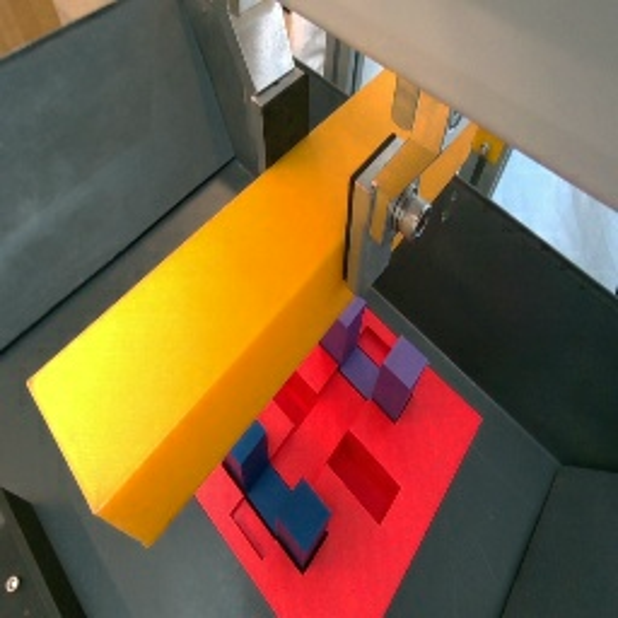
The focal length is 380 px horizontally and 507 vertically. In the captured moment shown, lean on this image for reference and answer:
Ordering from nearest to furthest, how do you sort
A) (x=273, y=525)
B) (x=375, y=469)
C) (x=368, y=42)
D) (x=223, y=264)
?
(x=368, y=42), (x=223, y=264), (x=273, y=525), (x=375, y=469)

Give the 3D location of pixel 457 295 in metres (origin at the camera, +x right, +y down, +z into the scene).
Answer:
(0.174, -0.011, 0.421)

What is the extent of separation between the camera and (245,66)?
0.120m

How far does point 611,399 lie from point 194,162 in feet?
1.799

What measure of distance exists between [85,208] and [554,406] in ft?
1.909

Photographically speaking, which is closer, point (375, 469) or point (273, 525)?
point (273, 525)

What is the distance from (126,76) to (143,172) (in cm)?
9.7

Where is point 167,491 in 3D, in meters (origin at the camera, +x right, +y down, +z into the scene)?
(-0.037, 0.038, 0.105)

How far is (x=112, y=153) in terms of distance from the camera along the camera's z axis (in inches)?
19.73

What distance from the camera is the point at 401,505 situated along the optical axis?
1.106 ft

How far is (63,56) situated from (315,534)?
51.1 cm

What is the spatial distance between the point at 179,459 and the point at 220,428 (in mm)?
15

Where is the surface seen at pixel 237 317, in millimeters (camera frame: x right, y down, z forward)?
(-19, 2, 109)

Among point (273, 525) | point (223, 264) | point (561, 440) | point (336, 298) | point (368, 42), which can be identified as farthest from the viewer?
point (561, 440)

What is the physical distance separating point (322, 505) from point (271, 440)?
89mm

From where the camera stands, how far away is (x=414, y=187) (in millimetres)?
106

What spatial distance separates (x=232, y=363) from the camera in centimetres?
10.3

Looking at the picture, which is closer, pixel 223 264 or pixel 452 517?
pixel 223 264

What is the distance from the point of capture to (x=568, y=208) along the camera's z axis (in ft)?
1.385

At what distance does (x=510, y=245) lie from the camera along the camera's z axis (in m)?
0.361

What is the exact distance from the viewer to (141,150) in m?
0.521

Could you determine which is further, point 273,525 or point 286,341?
point 273,525

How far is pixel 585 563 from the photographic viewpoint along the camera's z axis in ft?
1.097
